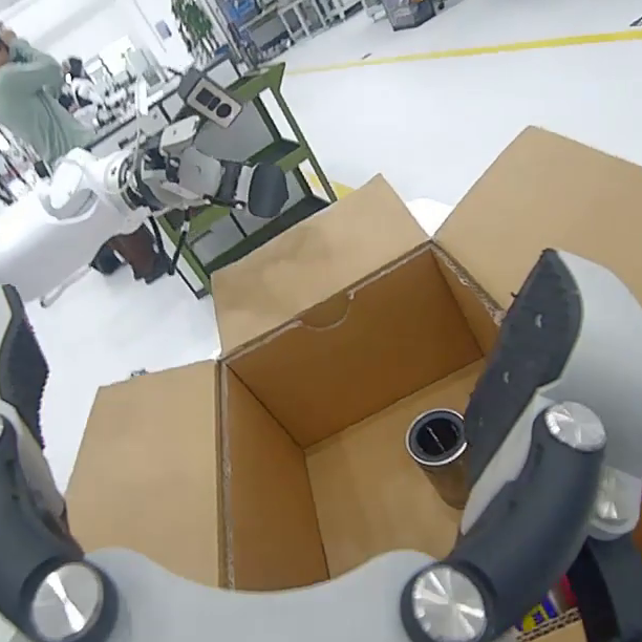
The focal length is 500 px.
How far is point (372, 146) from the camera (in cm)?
297.5
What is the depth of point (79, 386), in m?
2.415
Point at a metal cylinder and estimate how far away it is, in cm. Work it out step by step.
Position in the image: (434, 439)
Endpoints: (432, 410), (441, 498)
Size in pixels = sqrt((441 - 432)^2 + (498 - 410)^2) = 88 px
Actual size ≈ 6.9 cm
Distance from the camera = focal length * actual size / size in pixels = 500 * 6.9 / 88 = 39.2 cm
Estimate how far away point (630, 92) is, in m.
2.031
